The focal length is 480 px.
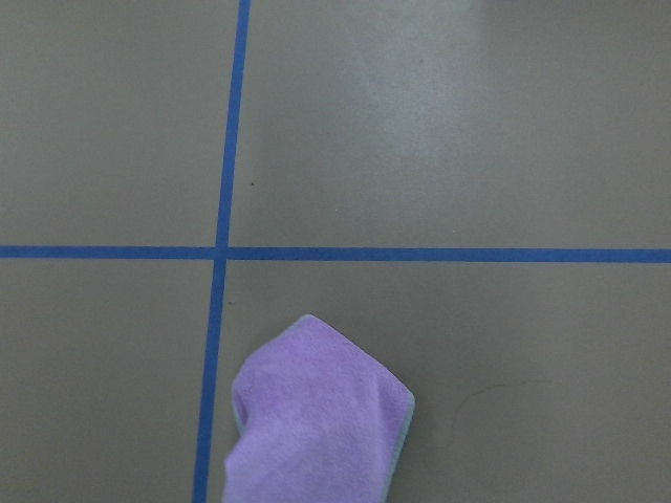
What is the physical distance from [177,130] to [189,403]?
0.217 meters

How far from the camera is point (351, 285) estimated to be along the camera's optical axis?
0.359 meters

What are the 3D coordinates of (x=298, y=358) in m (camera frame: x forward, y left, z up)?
(0.310, 0.025, -0.070)

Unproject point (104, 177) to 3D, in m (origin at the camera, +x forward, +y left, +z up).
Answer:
(0.395, 0.190, 0.059)

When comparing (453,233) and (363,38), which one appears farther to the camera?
(363,38)

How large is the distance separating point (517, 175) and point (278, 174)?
0.184m

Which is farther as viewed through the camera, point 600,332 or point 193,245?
point 193,245

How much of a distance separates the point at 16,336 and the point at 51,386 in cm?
5.0

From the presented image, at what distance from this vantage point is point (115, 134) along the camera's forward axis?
15.89 inches

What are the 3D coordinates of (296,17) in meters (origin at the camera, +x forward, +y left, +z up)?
(0.418, 0.035, 0.201)

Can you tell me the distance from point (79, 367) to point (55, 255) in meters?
0.092

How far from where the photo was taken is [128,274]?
1.227 ft

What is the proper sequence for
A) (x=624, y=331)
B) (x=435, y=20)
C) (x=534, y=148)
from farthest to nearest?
1. (x=435, y=20)
2. (x=534, y=148)
3. (x=624, y=331)

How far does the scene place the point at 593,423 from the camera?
32.4cm

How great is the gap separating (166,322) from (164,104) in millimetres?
183

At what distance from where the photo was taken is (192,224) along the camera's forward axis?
0.380m

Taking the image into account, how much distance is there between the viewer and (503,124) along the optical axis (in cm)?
37.9

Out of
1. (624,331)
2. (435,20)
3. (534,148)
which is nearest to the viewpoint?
(624,331)

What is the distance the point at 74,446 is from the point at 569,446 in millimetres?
344

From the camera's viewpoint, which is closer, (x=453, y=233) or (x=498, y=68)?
(x=453, y=233)

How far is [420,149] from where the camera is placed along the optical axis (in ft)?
1.245

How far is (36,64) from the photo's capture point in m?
0.427

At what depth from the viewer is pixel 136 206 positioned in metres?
0.387
